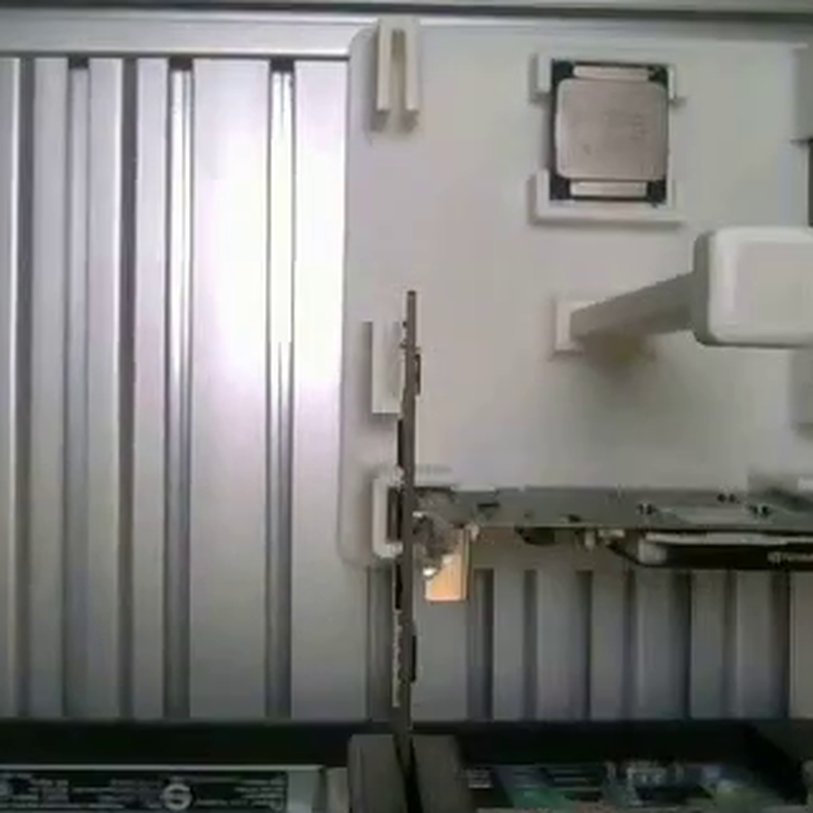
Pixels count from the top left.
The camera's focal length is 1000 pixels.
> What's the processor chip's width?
0.043 m
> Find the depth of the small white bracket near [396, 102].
0.380 m
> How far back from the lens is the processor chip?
0.371 m
